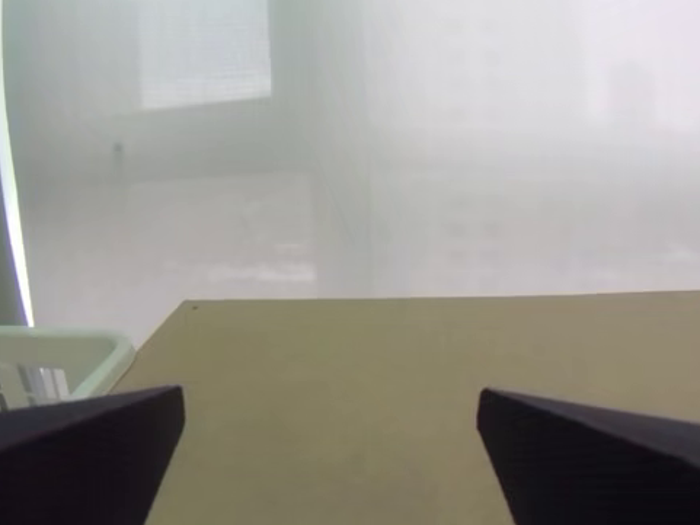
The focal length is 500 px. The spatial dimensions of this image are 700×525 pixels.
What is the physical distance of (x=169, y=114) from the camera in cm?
62.9

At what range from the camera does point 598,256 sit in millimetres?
674

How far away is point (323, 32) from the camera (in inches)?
23.29

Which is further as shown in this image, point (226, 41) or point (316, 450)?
point (226, 41)

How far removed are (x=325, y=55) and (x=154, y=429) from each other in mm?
592

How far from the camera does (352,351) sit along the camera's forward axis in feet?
1.27

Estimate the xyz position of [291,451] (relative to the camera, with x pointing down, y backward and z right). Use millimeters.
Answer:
(109, -273, -33)

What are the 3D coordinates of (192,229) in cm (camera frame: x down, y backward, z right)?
(-4.8, -68.2, -22.1)

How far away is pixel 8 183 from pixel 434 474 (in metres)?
0.77

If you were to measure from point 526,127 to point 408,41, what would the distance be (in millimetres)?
190

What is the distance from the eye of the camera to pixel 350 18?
584 mm

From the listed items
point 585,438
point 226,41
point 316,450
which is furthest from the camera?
point 226,41

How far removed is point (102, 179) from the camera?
2.168 feet

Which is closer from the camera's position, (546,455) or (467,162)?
(546,455)

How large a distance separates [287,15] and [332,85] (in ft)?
0.36

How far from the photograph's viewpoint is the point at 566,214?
25.88 inches

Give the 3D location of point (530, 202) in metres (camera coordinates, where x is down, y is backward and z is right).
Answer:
(-0.082, -0.655, 0.248)

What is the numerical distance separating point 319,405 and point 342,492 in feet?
0.27

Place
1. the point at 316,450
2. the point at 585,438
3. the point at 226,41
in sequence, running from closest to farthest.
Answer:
the point at 585,438 < the point at 316,450 < the point at 226,41

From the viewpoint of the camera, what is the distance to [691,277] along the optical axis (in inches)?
26.58

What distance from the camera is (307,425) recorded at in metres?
0.30

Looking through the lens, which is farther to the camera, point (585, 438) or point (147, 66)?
point (147, 66)

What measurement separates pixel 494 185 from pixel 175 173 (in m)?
0.43
